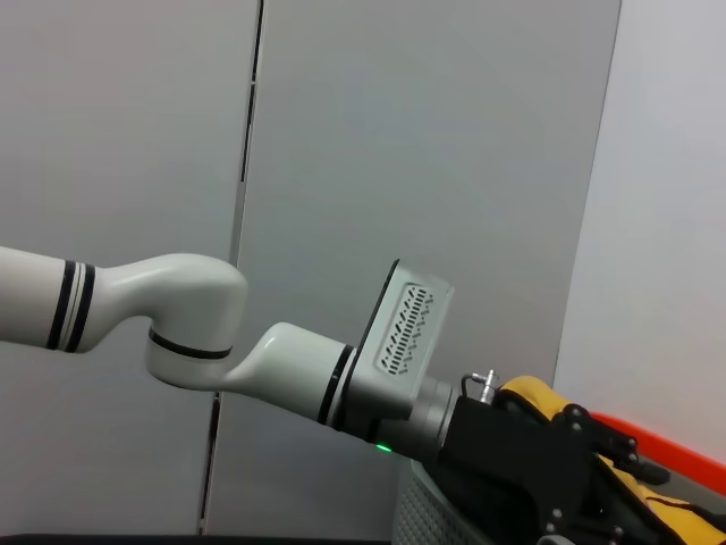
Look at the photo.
(1) From the camera, how far is point <185, 368>? Reply in plain English.
Solution: About 44.9 cm.
(2) Determine whether point <60, 303> is positioned farther from the camera than point <689, 165>. Reply YES or NO.
Solution: NO
(3) Guess how far point <673, 179> is from the lens. Reply in plain English.
Solution: About 71.6 cm.
